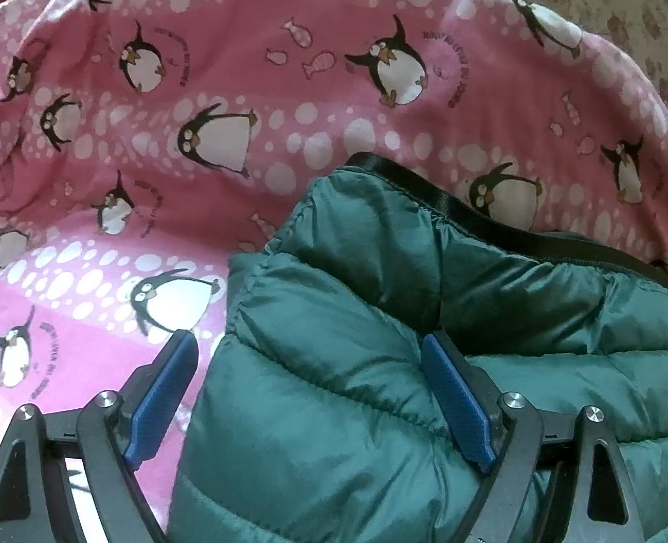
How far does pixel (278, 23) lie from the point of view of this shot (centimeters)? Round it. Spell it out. Fifteen centimetres.
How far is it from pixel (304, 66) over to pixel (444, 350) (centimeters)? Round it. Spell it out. Seventeen centimetres.
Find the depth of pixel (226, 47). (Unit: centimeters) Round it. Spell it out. Sixteen centimetres.
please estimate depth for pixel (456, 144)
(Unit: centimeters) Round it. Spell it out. Seventeen centimetres.
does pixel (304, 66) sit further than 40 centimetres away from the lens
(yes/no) No.
